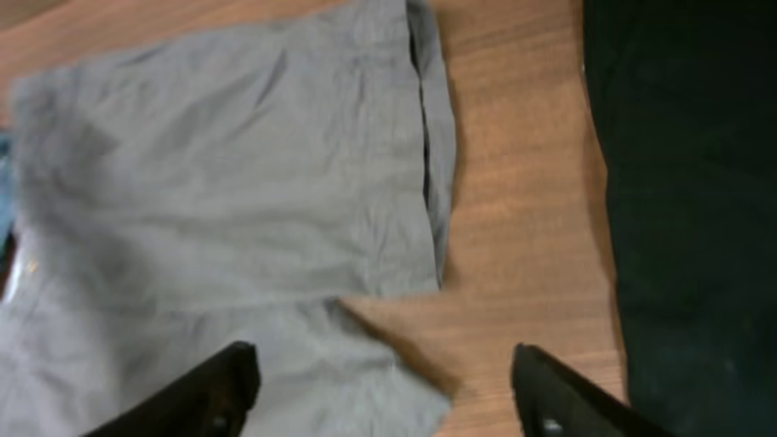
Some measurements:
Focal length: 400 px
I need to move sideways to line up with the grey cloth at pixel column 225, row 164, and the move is 16.7 cm left.
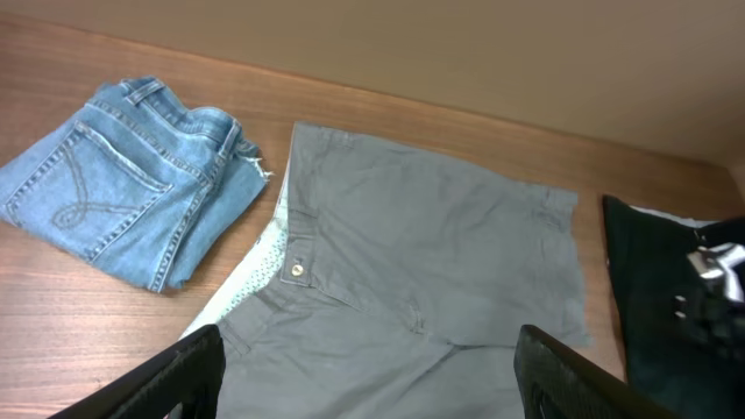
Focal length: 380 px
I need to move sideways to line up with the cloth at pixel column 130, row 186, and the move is 27.9 cm left.
